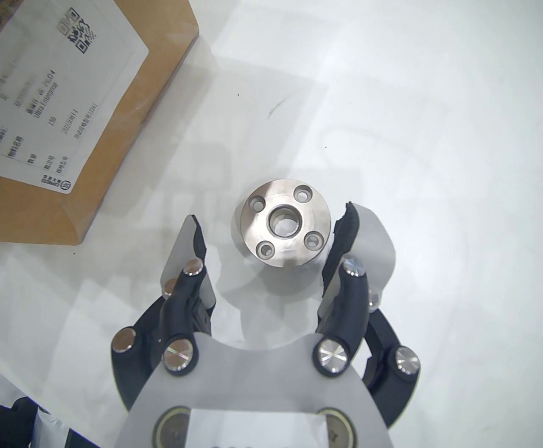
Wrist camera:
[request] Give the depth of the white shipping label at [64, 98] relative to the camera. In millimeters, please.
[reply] Measured from the camera, the white shipping label at [64, 98] is 118 mm away.
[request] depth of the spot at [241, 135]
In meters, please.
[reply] The estimated depth of the spot at [241, 135] from the camera is 0.169 m.
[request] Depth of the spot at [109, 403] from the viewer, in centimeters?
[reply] The distance between the lens and the spot at [109, 403] is 14.7 cm.
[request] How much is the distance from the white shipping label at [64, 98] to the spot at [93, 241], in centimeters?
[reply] In the real scene, the white shipping label at [64, 98] and the spot at [93, 241] are separated by 11.2 cm, point to point.
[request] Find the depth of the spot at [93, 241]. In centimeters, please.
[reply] The estimated depth of the spot at [93, 241] from the camera is 17.4 cm.
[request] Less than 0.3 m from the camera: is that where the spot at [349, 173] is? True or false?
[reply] true
